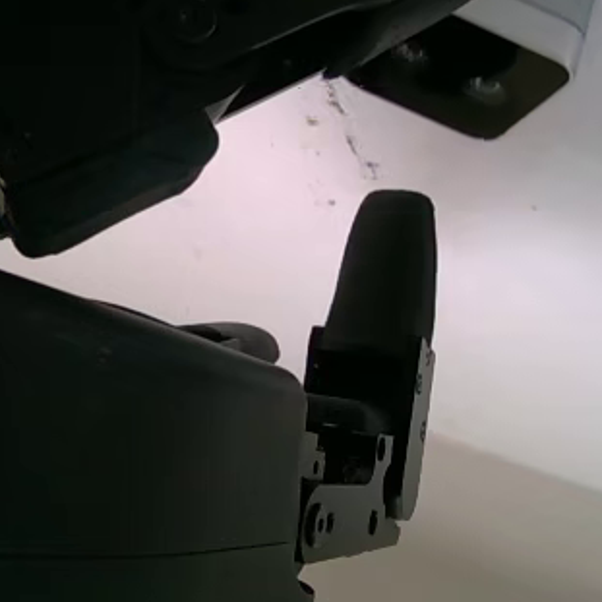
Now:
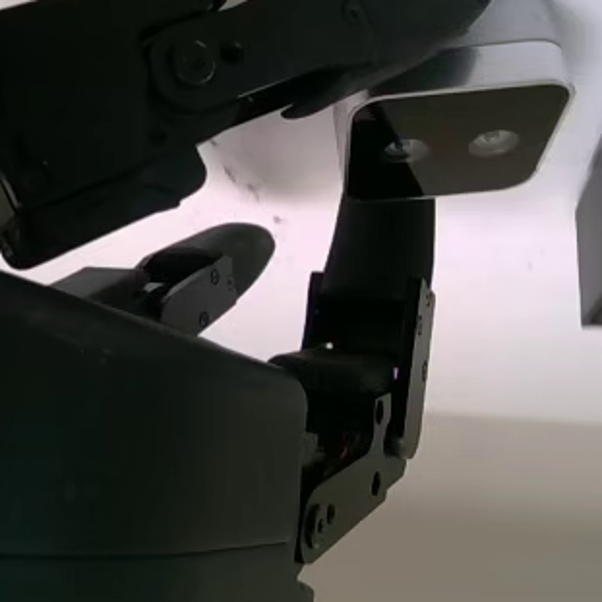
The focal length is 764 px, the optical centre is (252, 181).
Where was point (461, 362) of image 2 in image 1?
[565, 414]
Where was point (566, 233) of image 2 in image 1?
out of view
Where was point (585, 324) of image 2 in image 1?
out of view
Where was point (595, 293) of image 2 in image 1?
out of view
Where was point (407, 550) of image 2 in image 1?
out of view
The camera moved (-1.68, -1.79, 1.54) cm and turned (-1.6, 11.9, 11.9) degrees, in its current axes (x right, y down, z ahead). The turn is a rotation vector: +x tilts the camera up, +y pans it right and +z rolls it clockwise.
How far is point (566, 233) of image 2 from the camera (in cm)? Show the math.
In image 1: out of view, so can't triangulate
Depth ≈ 25.9 cm
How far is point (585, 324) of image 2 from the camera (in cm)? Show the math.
In image 1: out of view, so can't triangulate
Depth ≈ 21.4 cm
